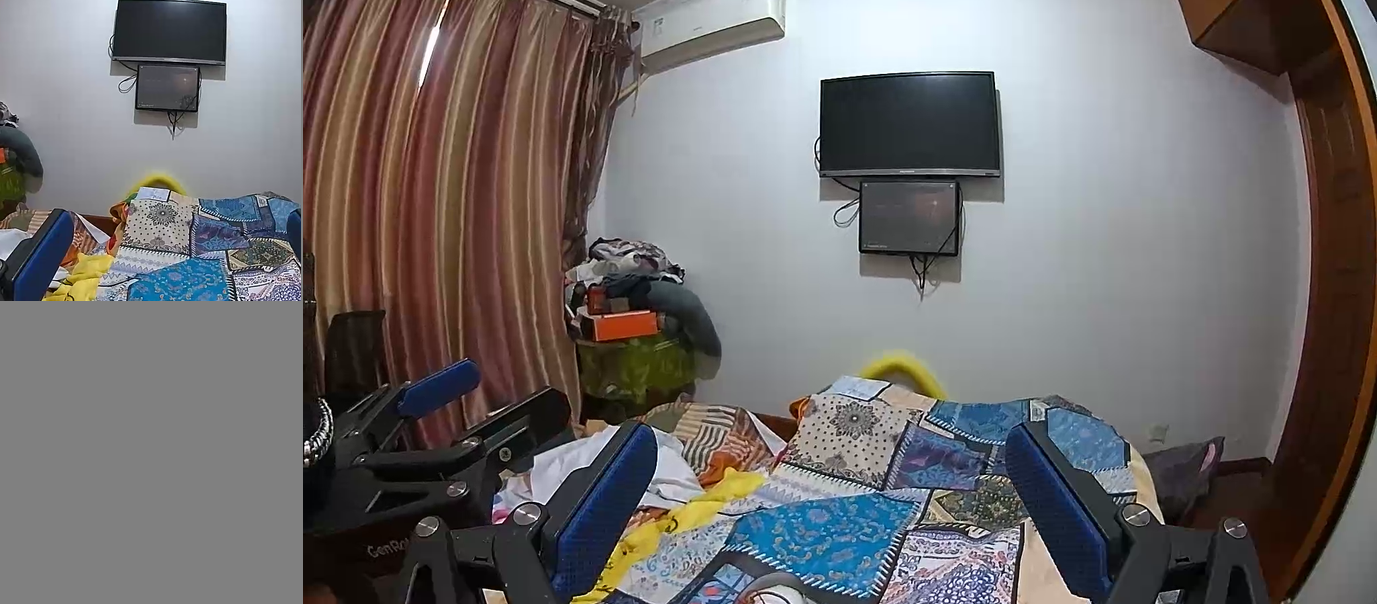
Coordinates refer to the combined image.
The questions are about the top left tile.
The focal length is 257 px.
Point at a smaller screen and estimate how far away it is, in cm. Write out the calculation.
Position in the image: (168, 88)
Edge pixels: (135, 89), (199, 92)
Apparent size = √((199 − 135)² + (92 − 89)²) = 64 px
Actual size ≈ 40.4 cm
Distance from the camera = focal length × actual size ÷ apparent size = 257 × 40.4 ÷ 64 = 162.2 cm
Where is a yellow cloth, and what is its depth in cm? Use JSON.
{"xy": [71, 299], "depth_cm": 47.7}
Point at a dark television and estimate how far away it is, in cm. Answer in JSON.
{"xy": [169, 31], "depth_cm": 156.1}
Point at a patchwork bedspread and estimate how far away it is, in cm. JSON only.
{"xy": [179, 287], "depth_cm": 49.4}
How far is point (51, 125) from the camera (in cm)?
166.4
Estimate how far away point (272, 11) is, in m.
1.631
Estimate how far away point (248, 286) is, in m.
0.491
